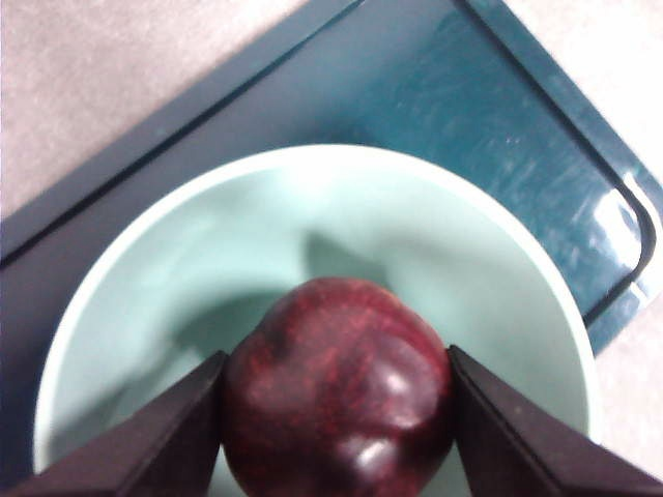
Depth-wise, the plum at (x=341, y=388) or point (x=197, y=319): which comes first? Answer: Depth-wise, of the plum at (x=341, y=388) and point (x=197, y=319), the nearer is the plum at (x=341, y=388).
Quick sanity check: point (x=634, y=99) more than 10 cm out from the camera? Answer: Yes
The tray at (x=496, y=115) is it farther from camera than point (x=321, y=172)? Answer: Yes
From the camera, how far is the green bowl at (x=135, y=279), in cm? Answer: The camera is separated from the green bowl at (x=135, y=279) by 11.2 cm.
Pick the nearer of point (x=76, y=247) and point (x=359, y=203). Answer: Out of point (x=76, y=247) and point (x=359, y=203), closest to the camera is point (x=359, y=203).
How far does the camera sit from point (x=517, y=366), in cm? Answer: In camera coordinates, point (x=517, y=366) has a depth of 12.7 cm.
